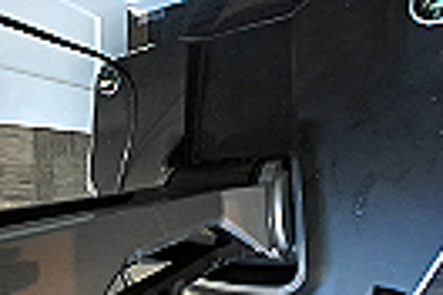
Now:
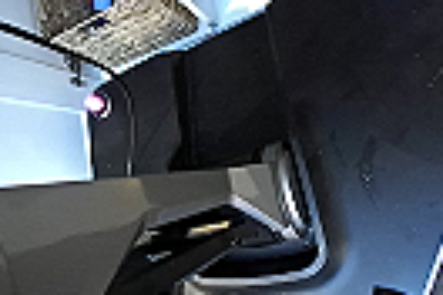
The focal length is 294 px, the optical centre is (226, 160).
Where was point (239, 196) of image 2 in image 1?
[230, 219]
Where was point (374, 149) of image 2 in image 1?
[372, 183]
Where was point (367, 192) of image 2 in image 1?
[356, 225]
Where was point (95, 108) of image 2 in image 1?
[101, 84]
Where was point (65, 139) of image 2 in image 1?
[68, 105]
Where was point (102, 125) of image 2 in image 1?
[107, 101]
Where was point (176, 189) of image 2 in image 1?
[169, 215]
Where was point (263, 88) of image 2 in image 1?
[275, 97]
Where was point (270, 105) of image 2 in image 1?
[278, 116]
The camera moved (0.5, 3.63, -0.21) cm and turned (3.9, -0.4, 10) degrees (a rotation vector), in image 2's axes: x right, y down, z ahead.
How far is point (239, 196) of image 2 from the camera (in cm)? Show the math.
Match in image 1: (230, 219)
Lens distortion: small
Without the rotation = (230, 219) rotated by (-3.9, 0.4, -10) degrees = (244, 238)
Parallax in y = 238 - 196 = 42 px
Pixels from centre = 238 - 160 = 78 px
Depth = (focal length × move down - pixels from centre × move ahead) / parallax = (294 × 3.63 - 78 × (-0.21)) / 42 = (1067.22 - (-16.38)) / 42 = 1083.6 / 42 = 25.8 cm
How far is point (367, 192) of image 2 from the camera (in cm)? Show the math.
Match in image 1: (356, 225)
Lens distortion: small
Without the rotation = (356, 225) rotated by (-3.9, 0.4, -10) degrees = (372, 222)
Parallax in y = 222 - 192 = 30 px
Pixels from centre = 222 - 160 = 62 px
Depth = (focal length × move down - pixels from centre × move ahead) / parallax = (294 × 3.63 - 62 × (-0.21)) / 30 = (1067.22 - (-13.02)) / 30 = 1080.24 / 30 = 36.0 cm
